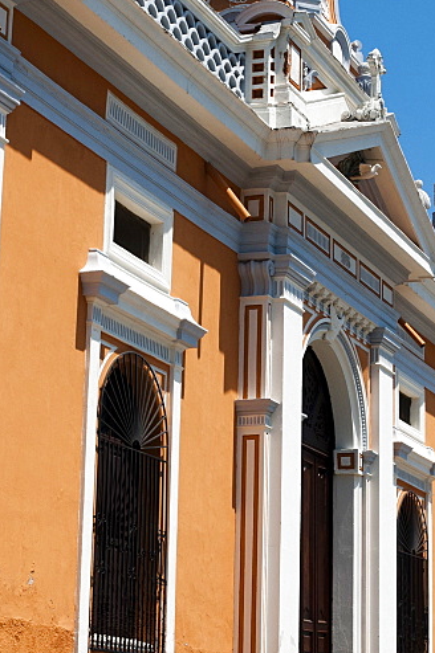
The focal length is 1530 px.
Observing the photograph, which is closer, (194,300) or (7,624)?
(7,624)

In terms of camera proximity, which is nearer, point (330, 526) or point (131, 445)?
point (131, 445)

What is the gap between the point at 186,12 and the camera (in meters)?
14.1

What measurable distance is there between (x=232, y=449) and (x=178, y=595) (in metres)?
1.87

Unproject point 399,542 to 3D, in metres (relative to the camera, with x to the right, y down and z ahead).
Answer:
(2.27, 2.68, 19.19)

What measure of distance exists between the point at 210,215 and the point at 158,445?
8.18 feet

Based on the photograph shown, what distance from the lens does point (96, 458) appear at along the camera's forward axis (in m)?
12.3

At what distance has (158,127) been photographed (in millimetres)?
13728

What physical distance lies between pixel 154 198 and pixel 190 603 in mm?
3601

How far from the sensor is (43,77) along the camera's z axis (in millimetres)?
11724

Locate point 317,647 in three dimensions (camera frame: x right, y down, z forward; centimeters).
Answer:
(108, 346, 1673)

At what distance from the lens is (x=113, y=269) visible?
12450 mm

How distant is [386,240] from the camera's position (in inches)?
705

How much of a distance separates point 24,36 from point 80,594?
427 cm

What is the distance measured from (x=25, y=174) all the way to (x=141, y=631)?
13.2 feet

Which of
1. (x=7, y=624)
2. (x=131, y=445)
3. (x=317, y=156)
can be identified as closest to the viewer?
(x=7, y=624)

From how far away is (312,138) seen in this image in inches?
591

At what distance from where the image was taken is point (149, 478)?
13202 mm

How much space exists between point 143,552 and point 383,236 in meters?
6.18

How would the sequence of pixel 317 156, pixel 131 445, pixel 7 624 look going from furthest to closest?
pixel 317 156 > pixel 131 445 > pixel 7 624

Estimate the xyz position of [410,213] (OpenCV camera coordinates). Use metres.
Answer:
(2.37, -1.39, 18.78)

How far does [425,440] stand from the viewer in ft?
67.6

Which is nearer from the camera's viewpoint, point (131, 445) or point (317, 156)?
point (131, 445)
